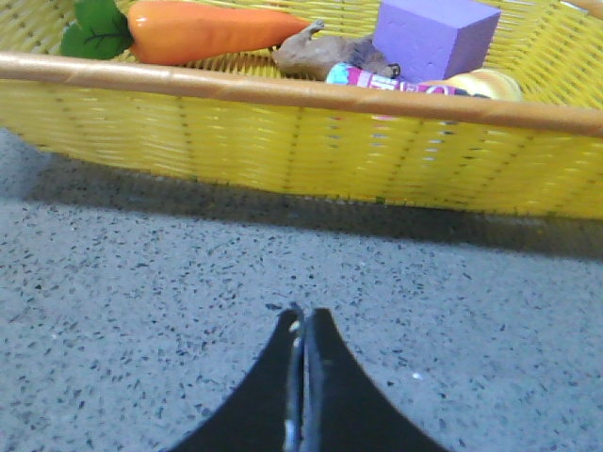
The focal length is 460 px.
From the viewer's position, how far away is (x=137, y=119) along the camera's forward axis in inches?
7.10

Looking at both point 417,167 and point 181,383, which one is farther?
point 417,167

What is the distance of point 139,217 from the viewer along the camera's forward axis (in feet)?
0.678

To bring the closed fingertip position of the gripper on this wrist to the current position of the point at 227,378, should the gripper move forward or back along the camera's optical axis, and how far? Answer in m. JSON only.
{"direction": "forward", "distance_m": 0.033}

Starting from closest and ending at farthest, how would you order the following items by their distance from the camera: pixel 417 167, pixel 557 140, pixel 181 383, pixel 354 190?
pixel 181 383, pixel 557 140, pixel 417 167, pixel 354 190

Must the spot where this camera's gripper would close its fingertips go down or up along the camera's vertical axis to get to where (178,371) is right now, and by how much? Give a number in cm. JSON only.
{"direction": "down", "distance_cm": 1.8}

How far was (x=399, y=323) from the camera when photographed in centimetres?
17.7

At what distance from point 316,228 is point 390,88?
77 millimetres

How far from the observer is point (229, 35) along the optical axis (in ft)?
1.076

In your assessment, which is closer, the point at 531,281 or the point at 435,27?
the point at 531,281

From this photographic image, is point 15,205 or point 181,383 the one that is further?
point 15,205

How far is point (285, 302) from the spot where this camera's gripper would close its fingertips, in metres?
0.061

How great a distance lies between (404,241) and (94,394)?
0.460 ft

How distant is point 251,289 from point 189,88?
7.8cm

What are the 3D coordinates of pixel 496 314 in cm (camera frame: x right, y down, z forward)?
(7.7, 3.9, 18.7)

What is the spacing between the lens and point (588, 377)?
0.169 metres

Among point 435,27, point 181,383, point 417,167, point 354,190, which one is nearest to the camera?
point 181,383

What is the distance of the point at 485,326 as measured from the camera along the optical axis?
18.2 centimetres

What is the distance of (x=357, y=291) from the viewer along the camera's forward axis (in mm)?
188

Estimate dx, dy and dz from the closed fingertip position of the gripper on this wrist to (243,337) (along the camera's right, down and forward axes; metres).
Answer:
(-0.022, 0.011, 0.046)

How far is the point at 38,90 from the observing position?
0.168m

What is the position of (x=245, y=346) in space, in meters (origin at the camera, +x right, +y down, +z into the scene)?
(-0.021, 0.045, 0.160)

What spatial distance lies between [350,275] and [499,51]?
0.295 m

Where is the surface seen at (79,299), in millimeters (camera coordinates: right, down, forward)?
(-81, 30, 167)

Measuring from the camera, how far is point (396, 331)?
174 millimetres

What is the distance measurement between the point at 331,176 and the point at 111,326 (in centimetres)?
10.8

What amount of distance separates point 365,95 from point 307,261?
7.4 cm
